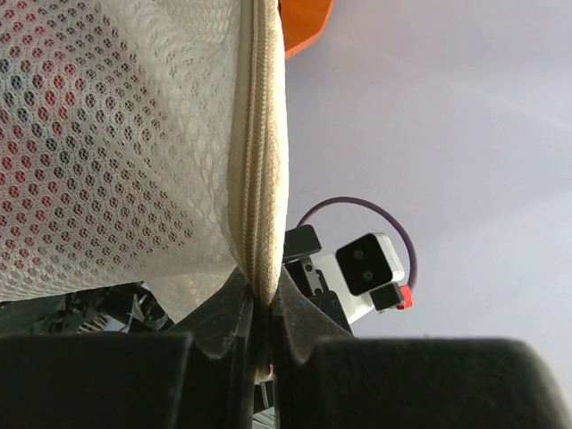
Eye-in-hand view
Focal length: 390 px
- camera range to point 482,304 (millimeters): 763
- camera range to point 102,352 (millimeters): 32
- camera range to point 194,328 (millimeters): 79
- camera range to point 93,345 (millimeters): 32
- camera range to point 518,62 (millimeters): 718
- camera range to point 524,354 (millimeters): 34
